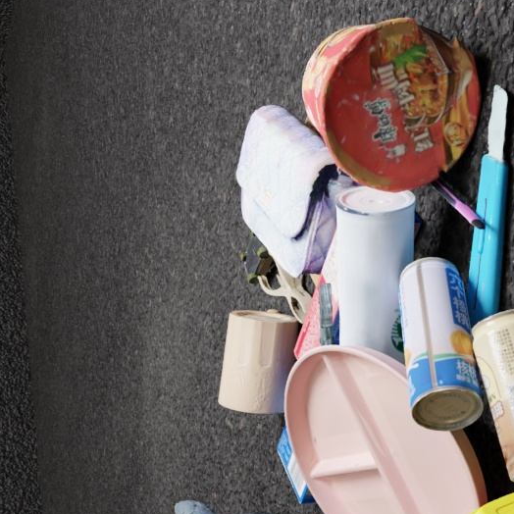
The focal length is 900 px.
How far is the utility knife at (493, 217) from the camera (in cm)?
71.3
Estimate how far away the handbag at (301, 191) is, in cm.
94.2
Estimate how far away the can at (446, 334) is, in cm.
69.2
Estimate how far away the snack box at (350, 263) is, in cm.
87.0
